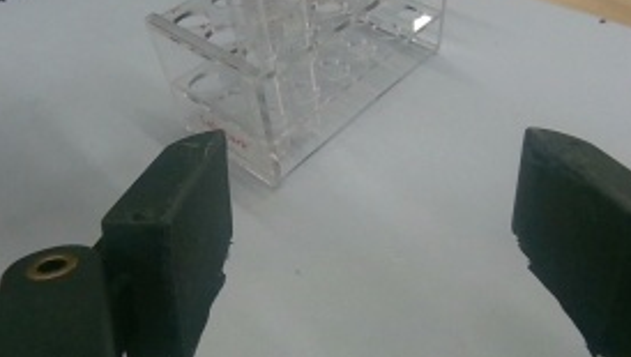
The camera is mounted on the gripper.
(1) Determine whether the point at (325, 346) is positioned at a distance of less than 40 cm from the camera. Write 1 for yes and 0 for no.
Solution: 1
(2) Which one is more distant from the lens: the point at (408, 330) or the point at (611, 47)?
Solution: the point at (611, 47)
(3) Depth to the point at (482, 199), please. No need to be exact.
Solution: 25 cm
